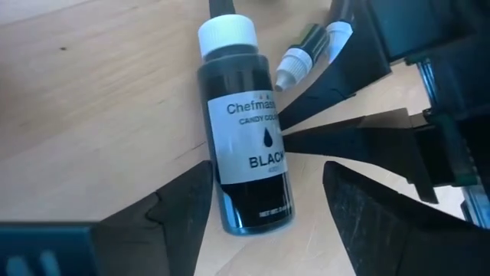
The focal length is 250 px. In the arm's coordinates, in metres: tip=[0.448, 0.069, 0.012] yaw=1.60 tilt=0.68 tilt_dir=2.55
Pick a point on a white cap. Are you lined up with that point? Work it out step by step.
White cap: at (226, 34)
Where the gripper would land if lowered vertically: (240, 180)
Error right in the image: about -0.024 m
Error up in the image: about 0.058 m
Image right, in the arm's axes = (cos(yaw), sin(yaw)) = (cos(1.60), sin(1.60)) = (-0.029, 1.000)
Image up, in the arm's axes = (-sin(yaw), cos(yaw)) = (-1.000, -0.029)
Move = error right * image right + error up * image up = -0.024 * (-0.029, 1.000) + 0.058 * (-1.000, -0.029) = (-0.057, -0.026) m
Goal = tip + move = (0.448, 0.069) + (-0.057, -0.026) = (0.391, 0.043) m
Distance to move = sqrt((-0.057)^2 + (-0.026)^2) = 0.063 m
Lined up (within 0.02 m)? 0.063 >= 0.02, so no
